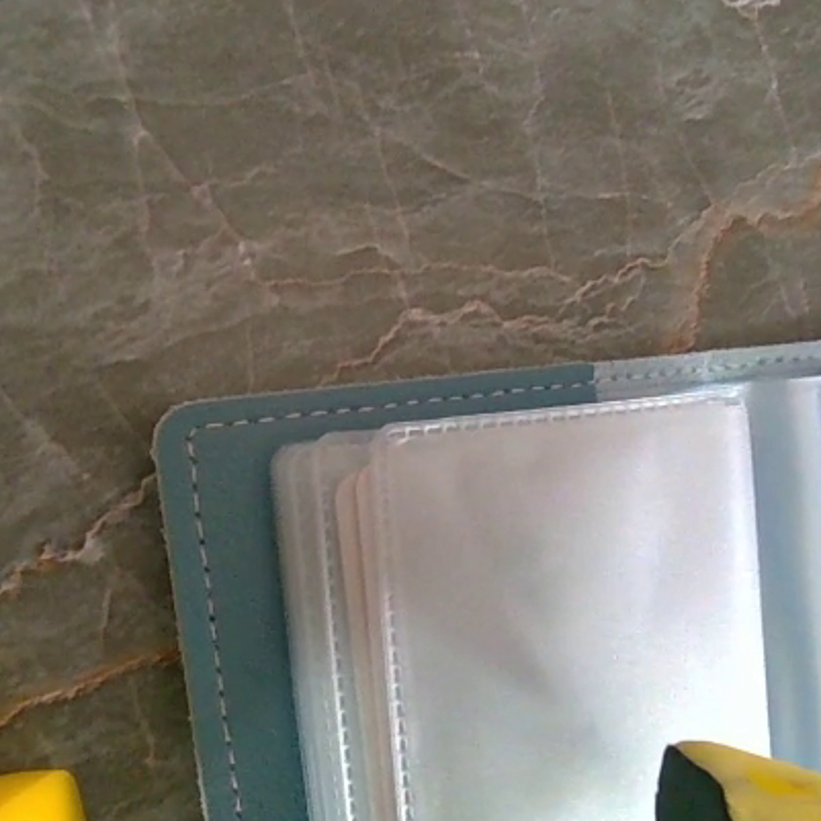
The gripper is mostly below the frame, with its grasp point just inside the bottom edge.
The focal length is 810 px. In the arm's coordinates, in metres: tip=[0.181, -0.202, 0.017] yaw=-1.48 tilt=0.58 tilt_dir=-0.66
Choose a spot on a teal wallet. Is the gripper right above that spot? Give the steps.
Teal wallet: at (240, 672)
Where the gripper would land: (373, 787)
Offset right in the picture ≈ -0.015 m
Offset up in the picture ≈ 0.014 m
Picture right, in the arm's axes = (cos(yaw), sin(yaw)) = (cos(-1.48), sin(-1.48)) = (0.091, -0.996)
Picture up, in the arm's axes = (-sin(yaw), cos(yaw)) = (0.996, 0.091)
Move = offset right * picture right + offset up * picture up = -0.015 * (0.091, -0.996) + 0.014 * (0.996, 0.091) = (0.013, 0.016) m
Target = tip + move = (0.181, -0.202) + (0.013, 0.016) = (0.194, -0.186) m
Length of the move = sqrt(0.013^2 + 0.016^2) = 0.021 m
Lined up (within 0.02 m)? 0.021 >= 0.02, so no
